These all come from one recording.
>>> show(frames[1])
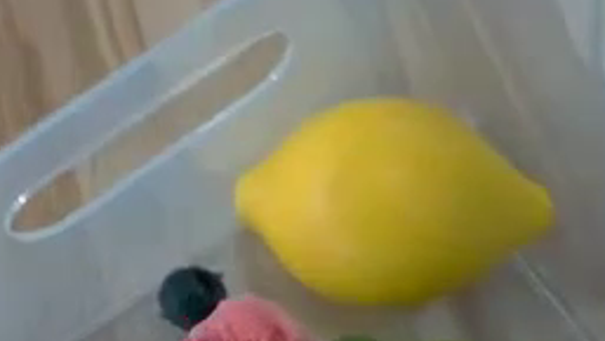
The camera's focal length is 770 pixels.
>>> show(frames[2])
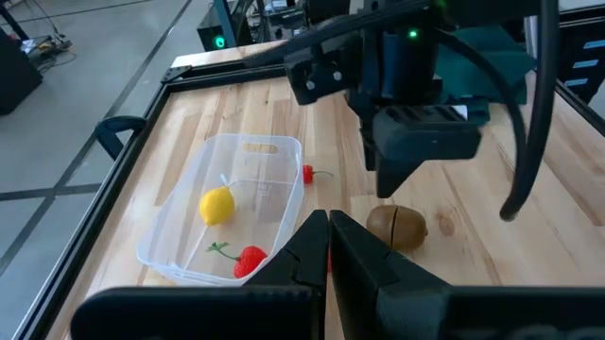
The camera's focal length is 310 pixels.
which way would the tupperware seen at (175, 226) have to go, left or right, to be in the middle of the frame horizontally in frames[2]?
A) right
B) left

A) right

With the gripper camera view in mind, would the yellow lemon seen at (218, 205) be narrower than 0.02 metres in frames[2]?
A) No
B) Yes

A) No

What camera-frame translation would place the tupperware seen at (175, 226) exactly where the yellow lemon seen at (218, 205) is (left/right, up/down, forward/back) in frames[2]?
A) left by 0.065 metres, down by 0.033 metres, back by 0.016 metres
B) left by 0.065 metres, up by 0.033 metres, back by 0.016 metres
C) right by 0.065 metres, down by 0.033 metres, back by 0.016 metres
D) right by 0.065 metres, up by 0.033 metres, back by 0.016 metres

D) right by 0.065 metres, up by 0.033 metres, back by 0.016 metres

